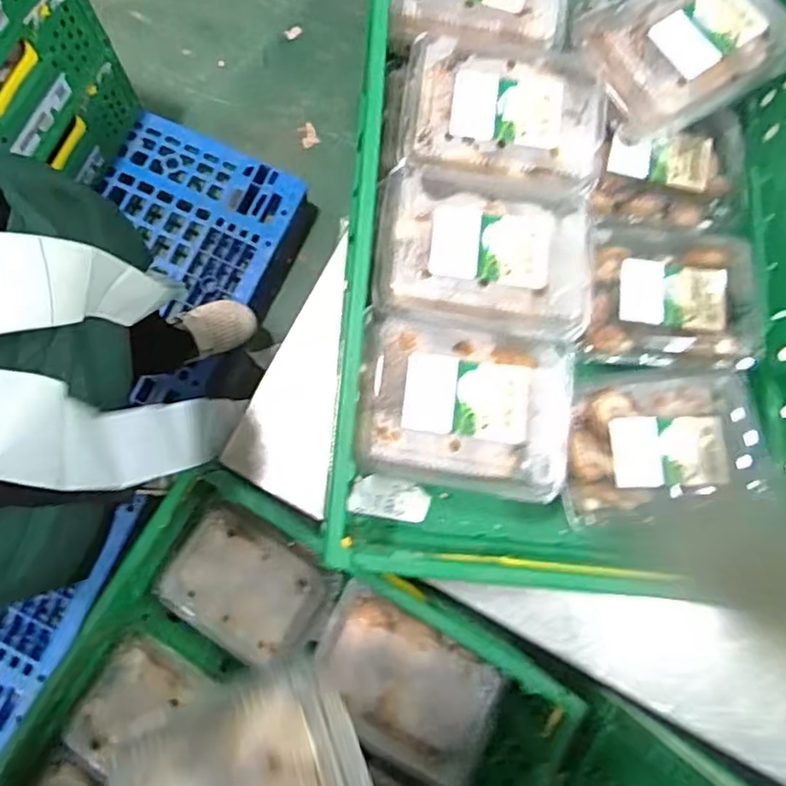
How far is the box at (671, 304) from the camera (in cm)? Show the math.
Edges: (589, 295), (757, 295)
True size ~ 15.6 cm
Size in the image = 757 - 589 = 168 px
Focal length ~ 650 px
Depth = focal length * true size / size in the image = 650 * 15.6 / 168 = 60.4 cm
